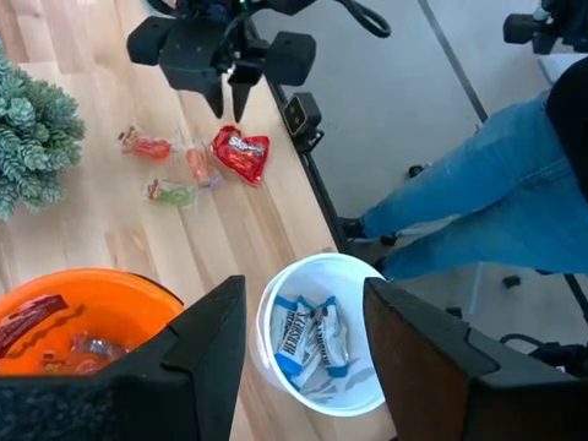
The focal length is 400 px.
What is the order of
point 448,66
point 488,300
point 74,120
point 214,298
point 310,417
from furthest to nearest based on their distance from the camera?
point 448,66 → point 488,300 → point 310,417 → point 74,120 → point 214,298

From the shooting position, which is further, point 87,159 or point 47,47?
point 47,47

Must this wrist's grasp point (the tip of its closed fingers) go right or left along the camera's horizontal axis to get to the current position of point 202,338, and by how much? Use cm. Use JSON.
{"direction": "left", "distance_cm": 1.9}

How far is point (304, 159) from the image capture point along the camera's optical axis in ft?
1.862

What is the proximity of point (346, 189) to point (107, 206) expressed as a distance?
132.4 cm

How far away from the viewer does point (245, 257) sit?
0.479 meters

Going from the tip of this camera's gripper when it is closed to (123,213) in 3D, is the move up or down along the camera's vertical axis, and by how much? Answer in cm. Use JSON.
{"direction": "up", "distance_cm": 2.8}

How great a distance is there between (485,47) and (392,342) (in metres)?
2.895

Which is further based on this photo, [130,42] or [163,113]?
[163,113]

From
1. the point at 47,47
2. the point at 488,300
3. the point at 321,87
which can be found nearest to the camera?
the point at 47,47

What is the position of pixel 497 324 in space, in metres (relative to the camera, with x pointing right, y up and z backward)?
(0.847, -0.432, -1.694)

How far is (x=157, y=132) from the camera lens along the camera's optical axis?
0.493 m

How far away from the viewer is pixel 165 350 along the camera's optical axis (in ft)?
0.208

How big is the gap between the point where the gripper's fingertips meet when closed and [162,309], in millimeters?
221

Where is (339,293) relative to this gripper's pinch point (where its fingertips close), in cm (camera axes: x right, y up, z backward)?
(4.7, -6.2, -34.0)

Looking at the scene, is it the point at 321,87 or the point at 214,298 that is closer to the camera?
the point at 214,298

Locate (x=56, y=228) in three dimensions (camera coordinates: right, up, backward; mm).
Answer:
(-253, -8, -407)

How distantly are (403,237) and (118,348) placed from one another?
1.364 m

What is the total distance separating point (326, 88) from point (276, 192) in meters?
1.463

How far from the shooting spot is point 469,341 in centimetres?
7.1

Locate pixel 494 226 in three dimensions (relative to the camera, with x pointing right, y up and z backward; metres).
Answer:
(0.488, -0.014, -0.997)

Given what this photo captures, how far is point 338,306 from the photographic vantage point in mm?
460

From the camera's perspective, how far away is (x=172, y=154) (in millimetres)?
489

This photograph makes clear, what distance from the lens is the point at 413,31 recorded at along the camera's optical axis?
2.292 meters

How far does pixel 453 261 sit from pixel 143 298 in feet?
3.493

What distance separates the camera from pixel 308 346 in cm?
44.4

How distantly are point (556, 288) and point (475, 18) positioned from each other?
1.734 m
